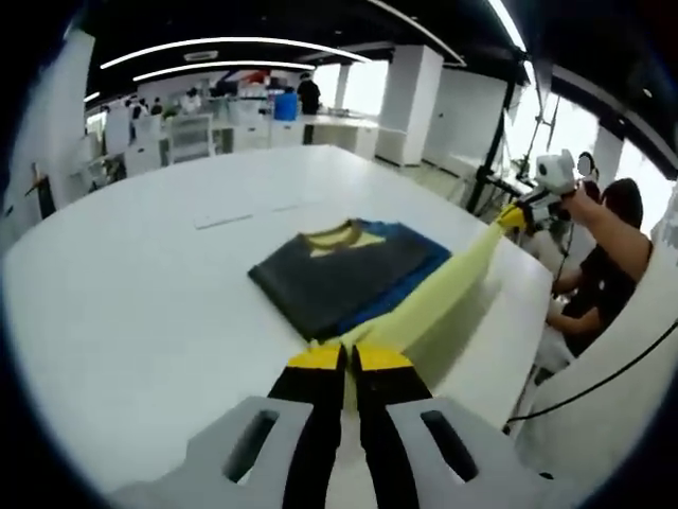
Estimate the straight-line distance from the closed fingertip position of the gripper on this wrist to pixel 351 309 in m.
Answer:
0.16

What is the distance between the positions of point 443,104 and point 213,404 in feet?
17.07

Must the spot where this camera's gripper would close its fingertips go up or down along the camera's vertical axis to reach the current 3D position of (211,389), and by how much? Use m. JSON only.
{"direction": "down", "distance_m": 0.095}

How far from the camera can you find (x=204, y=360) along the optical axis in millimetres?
195

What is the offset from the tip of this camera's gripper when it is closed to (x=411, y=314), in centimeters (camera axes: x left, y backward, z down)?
(-5.1, -3.7, -0.2)

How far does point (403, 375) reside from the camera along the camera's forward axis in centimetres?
7.8

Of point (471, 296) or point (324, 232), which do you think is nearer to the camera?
point (471, 296)

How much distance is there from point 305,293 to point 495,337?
0.976ft

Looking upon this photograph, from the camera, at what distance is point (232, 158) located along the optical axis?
0.77m

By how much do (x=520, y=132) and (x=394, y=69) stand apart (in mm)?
2635

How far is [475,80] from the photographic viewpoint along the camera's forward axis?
291.4 centimetres

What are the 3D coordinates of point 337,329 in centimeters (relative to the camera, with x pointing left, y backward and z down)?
(1.3, -26.1, 9.5)

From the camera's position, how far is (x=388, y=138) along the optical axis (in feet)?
12.55

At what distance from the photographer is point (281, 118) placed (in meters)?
2.21

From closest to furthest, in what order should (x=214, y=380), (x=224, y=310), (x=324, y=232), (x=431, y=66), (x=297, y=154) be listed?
(x=214, y=380) < (x=224, y=310) < (x=324, y=232) < (x=297, y=154) < (x=431, y=66)

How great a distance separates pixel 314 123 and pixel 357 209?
2301 mm

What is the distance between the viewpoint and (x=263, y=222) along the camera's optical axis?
433mm

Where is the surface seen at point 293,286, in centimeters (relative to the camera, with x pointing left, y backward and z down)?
(7.4, -30.0, 4.9)

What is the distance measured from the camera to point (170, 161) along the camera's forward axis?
1444 millimetres

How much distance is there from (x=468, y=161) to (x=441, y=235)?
187.7cm

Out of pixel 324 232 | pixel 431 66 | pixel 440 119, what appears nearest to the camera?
pixel 324 232

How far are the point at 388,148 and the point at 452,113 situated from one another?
1.66 meters

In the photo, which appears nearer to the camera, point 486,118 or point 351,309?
point 351,309

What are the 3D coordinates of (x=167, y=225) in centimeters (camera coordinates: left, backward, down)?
(39.3, -37.3, -5.6)

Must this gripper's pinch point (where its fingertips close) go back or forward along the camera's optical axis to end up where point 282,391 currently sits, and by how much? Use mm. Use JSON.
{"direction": "back", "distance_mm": 57}

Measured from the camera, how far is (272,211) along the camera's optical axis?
0.47 m

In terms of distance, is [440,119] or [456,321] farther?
[440,119]
